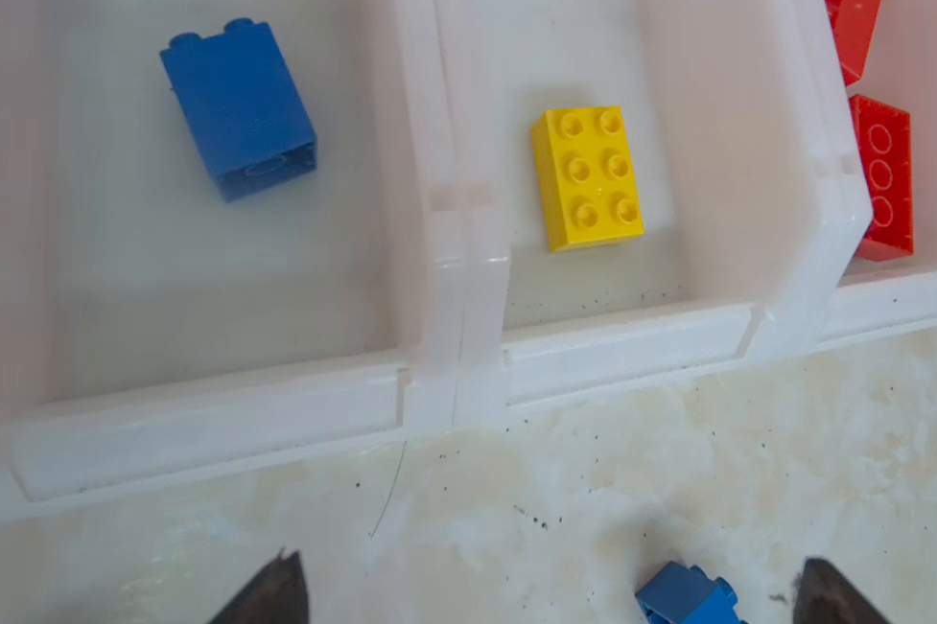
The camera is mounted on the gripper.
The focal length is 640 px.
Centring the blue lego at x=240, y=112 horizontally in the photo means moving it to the right.
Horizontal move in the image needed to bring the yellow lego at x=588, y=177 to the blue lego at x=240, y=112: left.
